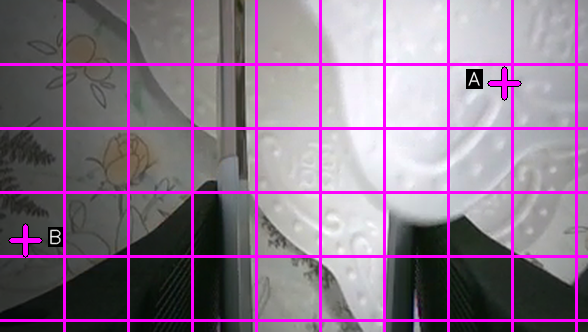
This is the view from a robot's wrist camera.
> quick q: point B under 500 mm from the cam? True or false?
True
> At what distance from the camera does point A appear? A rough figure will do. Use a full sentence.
Relative to the camera, point A sits at a depth of 112 mm.
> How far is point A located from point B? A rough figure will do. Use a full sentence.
In the real scene, point A and point B are separated by 186 mm, point to point.
